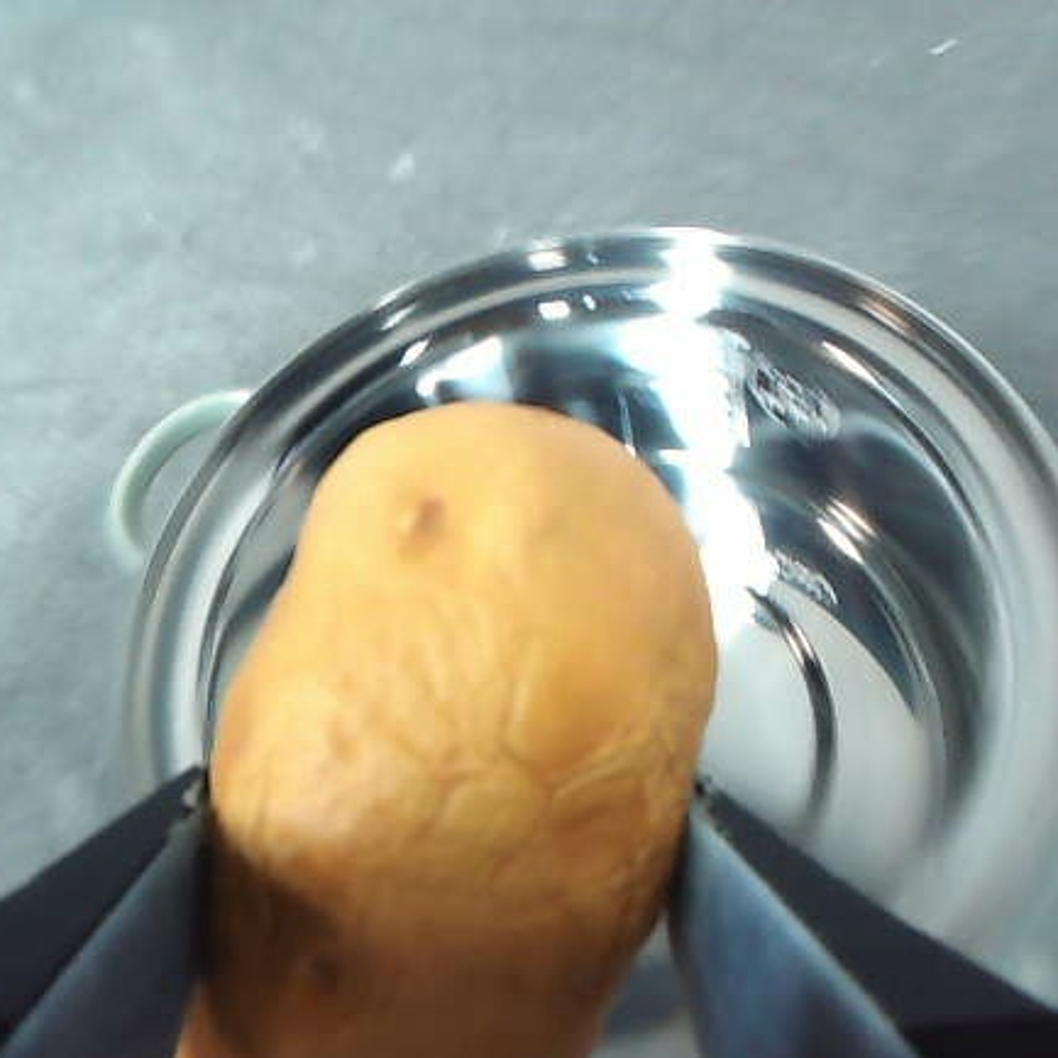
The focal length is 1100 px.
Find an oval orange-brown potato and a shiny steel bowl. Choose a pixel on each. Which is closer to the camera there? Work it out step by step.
Oval orange-brown potato: pixel (470, 704), depth ~ 10.0 cm
Shiny steel bowl: pixel (915, 717), depth ~ 30.7 cm
Depths: 10.0 < 30.7
Closer: oval orange-brown potato
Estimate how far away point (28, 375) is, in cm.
56.8
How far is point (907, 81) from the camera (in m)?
0.502
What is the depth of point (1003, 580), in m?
0.250
